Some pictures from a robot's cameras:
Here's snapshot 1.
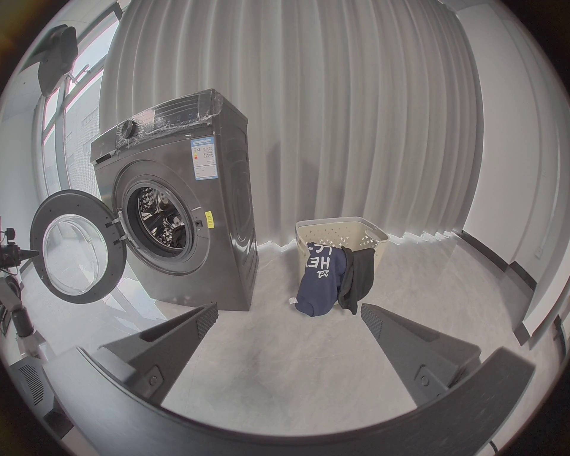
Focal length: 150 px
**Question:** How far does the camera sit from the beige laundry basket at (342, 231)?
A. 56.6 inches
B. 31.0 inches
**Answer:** B

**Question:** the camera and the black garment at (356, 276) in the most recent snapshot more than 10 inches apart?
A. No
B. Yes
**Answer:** B

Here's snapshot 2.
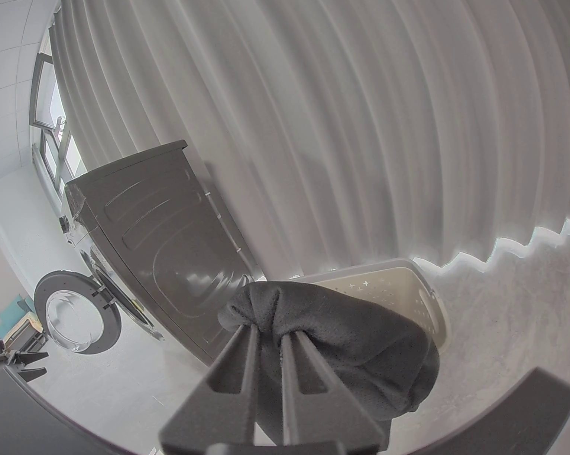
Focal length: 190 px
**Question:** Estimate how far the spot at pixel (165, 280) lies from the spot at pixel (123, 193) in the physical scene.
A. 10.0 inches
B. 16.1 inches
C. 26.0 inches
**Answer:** A

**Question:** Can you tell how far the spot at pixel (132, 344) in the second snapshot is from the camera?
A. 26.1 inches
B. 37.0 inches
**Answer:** B

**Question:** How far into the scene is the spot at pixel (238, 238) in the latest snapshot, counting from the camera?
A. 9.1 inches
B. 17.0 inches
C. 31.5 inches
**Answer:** C

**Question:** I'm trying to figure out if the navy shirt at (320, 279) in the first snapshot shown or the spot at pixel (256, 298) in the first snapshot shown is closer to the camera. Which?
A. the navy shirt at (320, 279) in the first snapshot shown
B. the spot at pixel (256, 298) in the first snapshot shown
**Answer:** A

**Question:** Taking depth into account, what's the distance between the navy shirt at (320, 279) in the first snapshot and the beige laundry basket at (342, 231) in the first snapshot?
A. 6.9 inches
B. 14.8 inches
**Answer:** B

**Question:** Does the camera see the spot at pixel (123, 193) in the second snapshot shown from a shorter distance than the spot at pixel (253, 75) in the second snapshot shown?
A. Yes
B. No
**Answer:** A

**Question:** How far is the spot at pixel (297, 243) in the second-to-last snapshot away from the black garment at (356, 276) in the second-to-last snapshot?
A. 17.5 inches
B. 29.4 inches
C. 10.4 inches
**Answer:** C

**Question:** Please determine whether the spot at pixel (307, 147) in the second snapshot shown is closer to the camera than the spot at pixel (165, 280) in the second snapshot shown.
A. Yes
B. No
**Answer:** B

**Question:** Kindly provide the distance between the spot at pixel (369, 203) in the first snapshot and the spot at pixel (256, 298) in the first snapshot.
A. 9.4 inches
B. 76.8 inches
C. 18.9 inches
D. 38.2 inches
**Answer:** D

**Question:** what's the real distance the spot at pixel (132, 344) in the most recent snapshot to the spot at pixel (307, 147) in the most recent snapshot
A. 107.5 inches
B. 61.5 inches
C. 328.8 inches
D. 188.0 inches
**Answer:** B

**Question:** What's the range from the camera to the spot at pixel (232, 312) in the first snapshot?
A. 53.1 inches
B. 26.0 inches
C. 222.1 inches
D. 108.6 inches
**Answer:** B

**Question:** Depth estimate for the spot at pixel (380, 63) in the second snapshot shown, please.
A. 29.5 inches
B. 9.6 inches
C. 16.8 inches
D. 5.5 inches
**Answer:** C

